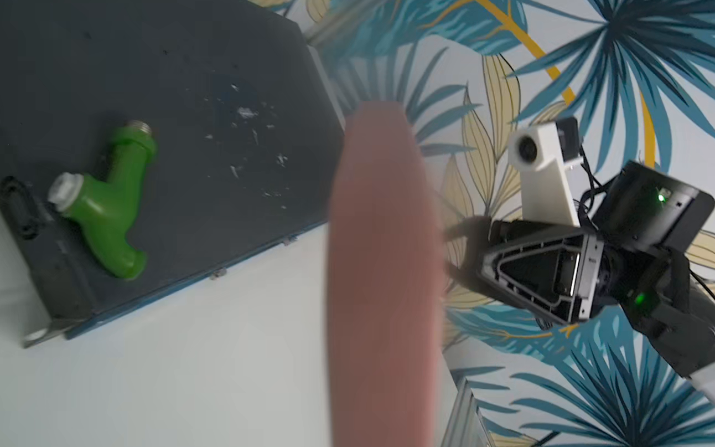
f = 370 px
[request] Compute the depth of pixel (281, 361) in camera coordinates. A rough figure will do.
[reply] Approx. 38 cm
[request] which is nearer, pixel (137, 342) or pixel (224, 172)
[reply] Pixel (137, 342)
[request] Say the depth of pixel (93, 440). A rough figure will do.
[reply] Approx. 24 cm
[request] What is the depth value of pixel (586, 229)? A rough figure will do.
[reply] Approx. 28 cm
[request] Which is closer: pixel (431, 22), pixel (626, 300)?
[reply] Pixel (626, 300)
